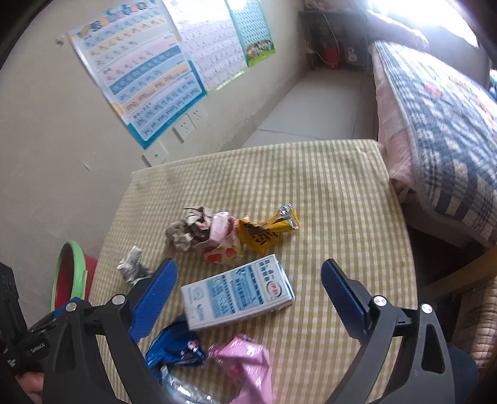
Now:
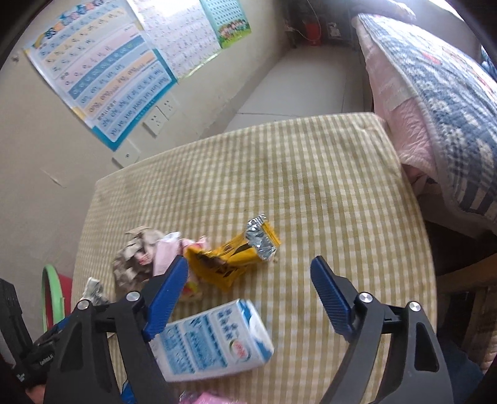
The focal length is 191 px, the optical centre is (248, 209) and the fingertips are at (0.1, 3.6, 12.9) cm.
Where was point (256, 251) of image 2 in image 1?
[288, 222]
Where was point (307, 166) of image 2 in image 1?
[321, 176]
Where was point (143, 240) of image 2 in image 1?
[203, 212]
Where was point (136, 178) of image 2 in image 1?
[178, 173]
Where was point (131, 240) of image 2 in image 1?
[192, 212]
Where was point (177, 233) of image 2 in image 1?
[226, 212]
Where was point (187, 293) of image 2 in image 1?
[231, 255]
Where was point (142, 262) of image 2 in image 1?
[202, 227]
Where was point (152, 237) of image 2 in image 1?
[208, 212]
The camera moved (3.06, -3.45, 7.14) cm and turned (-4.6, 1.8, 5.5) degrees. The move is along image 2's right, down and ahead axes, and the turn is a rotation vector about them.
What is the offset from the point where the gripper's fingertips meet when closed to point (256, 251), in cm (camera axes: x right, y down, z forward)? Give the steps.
In image 1: (288, 222)
Lens distortion: small
With the camera's turn undone = (288, 222) rotated by (4.6, -1.8, -5.5) degrees = (282, 203)
Disparity in y = 203 - 251 = -48 px
Pixels from centre = 203 - 209 = -6 px
Depth = (focal length * move down - pixels from centre * move ahead) / disparity = (191 * (-3.45) - (-6) * 7.14) / (-48) = (-658.95 - (-42.84)) / (-48) = -616.11 / (-48) = 12.8 cm
Right of the camera = (x - centre x) * depth / focal length = (256 - 248) * 12.8 / 191 = 0.5 cm
Down from the camera = (y - centre y) * depth / focal length = (251 - 209) * 12.8 / 191 = 2.8 cm
Offset = (right, down, depth) - fingertips = (0.5, 2.8, 12.8) - (0.1, 3.6, 12.9) = (0.4, -0.8, -0.1) cm
Between the fingers? yes
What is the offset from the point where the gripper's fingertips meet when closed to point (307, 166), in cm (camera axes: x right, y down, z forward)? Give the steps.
In image 1: (321, 176)
Lens distortion: too large to triangulate
Depth by eye: about 19.1 cm
Right of the camera: about 6.2 cm
Down from the camera: about -4.6 cm
Offset = (right, down, depth) - fingertips = (6.2, -4.6, 19.1) - (0.1, 3.6, 12.9) = (6.1, -8.2, 6.2) cm
Between the fingers? no
